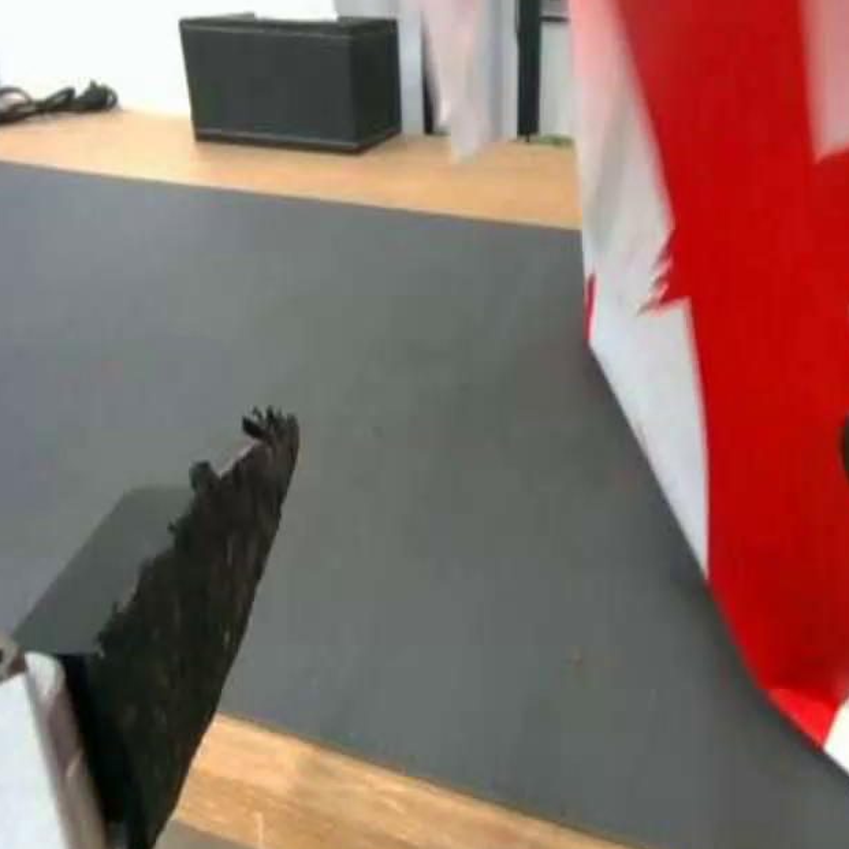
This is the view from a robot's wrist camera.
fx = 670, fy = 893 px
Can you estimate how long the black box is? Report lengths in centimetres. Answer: approximately 22.8 cm
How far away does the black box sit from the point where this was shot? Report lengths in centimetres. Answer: approximately 70.4 cm
